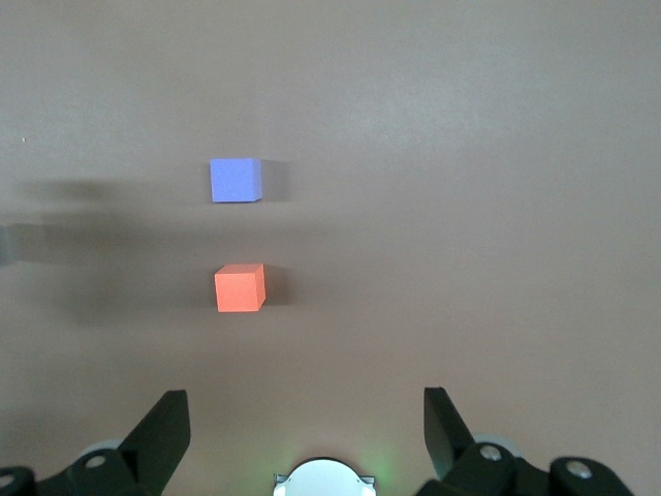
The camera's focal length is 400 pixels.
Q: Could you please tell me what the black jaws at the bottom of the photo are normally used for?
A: They are normally used for grasping and holding objects.
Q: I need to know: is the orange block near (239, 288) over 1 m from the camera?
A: no
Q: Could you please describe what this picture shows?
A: Two small colored blocks, one blue and one orange, rest on a plain grayish surface, with the black fingers of a gripper visible along the bottom edge.
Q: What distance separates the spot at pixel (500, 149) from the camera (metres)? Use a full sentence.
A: The depth of the spot at pixel (500, 149) is 0.60 m.
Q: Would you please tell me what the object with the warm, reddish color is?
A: It is a small cube-shaped block.
